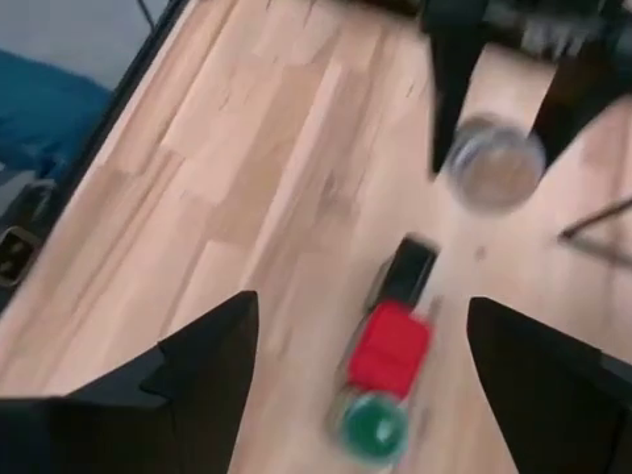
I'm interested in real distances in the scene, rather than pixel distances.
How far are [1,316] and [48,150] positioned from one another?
0.302 metres

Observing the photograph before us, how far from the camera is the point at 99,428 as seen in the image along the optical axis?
43mm

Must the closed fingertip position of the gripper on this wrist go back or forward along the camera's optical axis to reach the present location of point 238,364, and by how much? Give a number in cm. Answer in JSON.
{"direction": "back", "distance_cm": 2.1}

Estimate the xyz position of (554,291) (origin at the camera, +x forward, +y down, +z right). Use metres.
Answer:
(0.421, 0.055, 0.241)

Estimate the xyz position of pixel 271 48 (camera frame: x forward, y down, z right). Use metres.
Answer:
(0.497, -0.220, -0.051)

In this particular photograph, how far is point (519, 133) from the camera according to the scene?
0.621 feet

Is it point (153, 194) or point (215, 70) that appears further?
point (215, 70)

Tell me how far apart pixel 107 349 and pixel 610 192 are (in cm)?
54.0

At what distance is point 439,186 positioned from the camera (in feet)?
1.481

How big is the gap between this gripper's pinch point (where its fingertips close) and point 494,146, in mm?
115

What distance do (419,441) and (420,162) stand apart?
27.7 cm

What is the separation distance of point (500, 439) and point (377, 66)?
41.2 centimetres

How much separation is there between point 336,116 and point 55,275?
0.321m

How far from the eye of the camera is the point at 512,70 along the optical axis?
0.513 meters

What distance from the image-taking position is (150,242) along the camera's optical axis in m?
0.409

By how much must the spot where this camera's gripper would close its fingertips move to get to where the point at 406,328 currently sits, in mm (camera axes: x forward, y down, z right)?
(206, 49, 54)

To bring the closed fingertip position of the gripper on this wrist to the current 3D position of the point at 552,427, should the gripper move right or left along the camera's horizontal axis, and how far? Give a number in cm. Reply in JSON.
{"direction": "right", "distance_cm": 2.8}

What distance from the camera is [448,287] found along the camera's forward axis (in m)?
0.415

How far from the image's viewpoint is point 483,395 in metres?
0.382

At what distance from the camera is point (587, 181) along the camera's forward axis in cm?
46.8

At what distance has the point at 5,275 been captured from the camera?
36.2 cm

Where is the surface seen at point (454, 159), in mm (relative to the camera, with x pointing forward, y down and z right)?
(197, -36, 65)

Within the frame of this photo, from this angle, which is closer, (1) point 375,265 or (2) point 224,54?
(1) point 375,265

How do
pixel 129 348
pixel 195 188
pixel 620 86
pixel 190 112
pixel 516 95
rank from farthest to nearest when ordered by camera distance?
pixel 516 95 > pixel 190 112 > pixel 195 188 > pixel 129 348 > pixel 620 86

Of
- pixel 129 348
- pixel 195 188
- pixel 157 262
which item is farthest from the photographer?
pixel 195 188

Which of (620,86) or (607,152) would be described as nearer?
(620,86)

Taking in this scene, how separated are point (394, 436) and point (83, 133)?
557 mm
